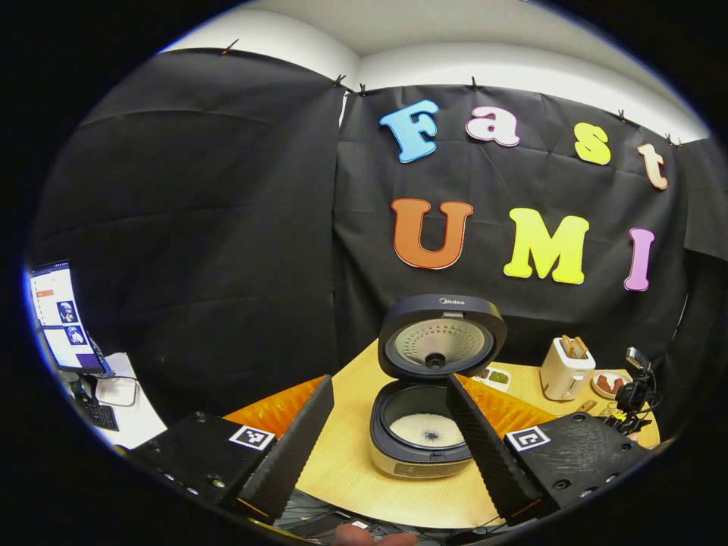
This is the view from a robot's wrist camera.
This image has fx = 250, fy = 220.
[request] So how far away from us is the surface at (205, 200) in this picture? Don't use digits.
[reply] sixty centimetres
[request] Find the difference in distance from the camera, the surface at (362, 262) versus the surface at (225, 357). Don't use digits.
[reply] thirty-one centimetres
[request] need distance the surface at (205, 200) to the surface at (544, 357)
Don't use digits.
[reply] one hundred thirty-eight centimetres
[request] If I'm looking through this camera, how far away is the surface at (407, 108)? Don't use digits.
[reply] eighty-five centimetres
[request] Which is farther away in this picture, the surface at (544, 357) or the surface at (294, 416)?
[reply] the surface at (544, 357)
